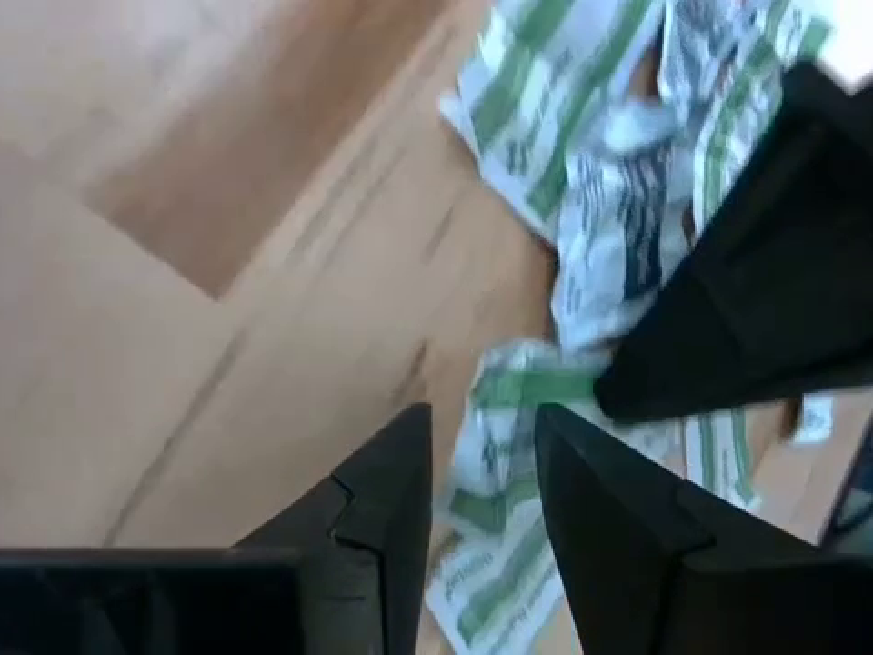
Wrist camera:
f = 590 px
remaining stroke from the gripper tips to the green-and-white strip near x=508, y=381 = 1.3 cm.
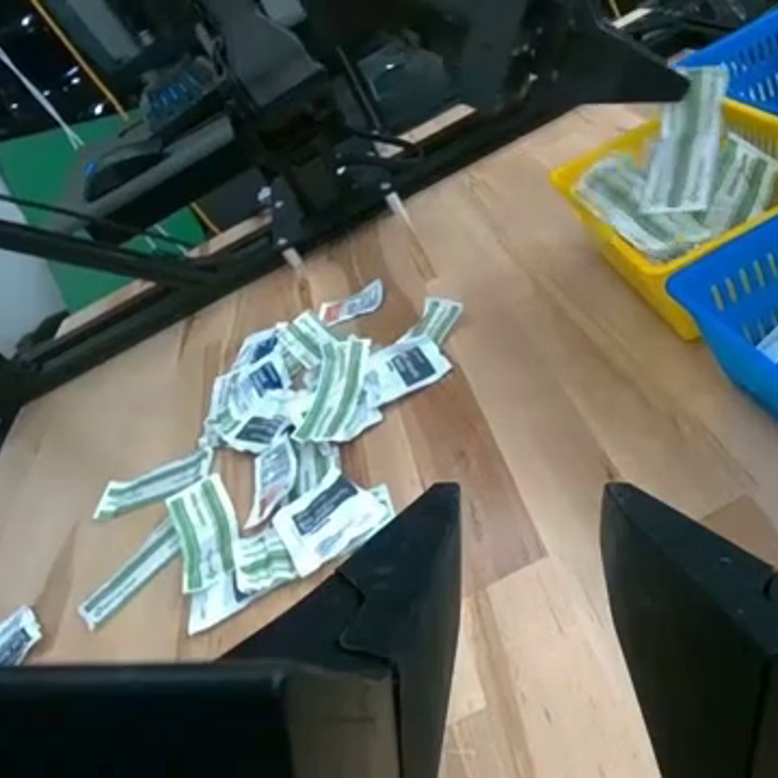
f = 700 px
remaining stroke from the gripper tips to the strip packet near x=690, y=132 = 30.5 cm.
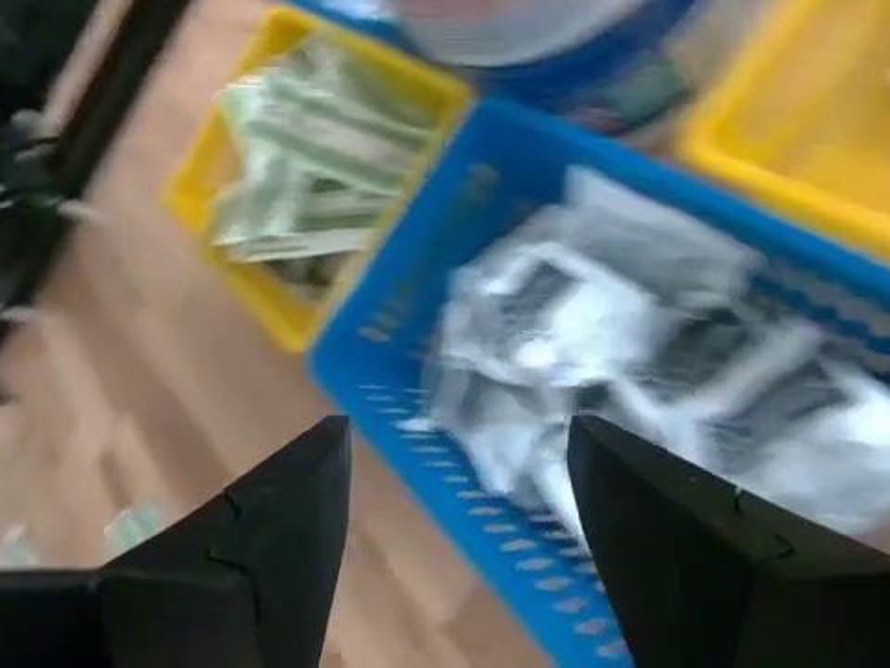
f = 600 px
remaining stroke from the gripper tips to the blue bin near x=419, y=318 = 12.1 cm.
